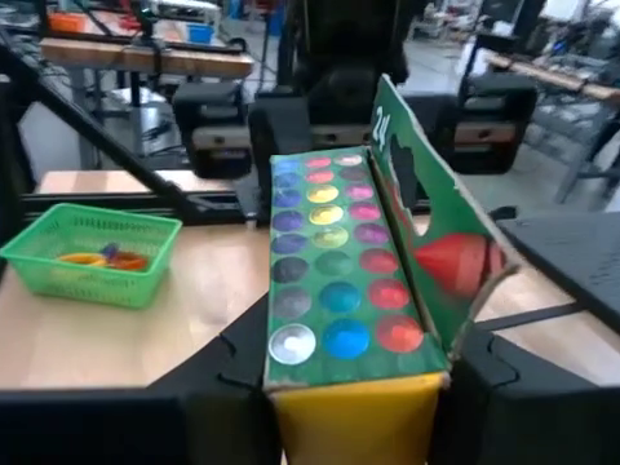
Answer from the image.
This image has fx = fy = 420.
i need the depth for pixel (x=110, y=36)
1. 102.5cm
2. 65.0cm
3. 255.0cm
4. 161.7cm
4.

i need the depth for pixel (x=420, y=122)
1. 10.9cm
2. 23.2cm
3. 49.3cm
2.

i need the depth for pixel (x=375, y=339)
1. 7.0cm
2. 13.6cm
3. 26.6cm
4. 3.6cm
1.

i need the depth for pixel (x=380, y=27)
1. 43.0cm
2. 20.7cm
3. 89.3cm
2.

i need the depth for pixel (x=286, y=199)
1. 15.2cm
2. 10.3cm
2.

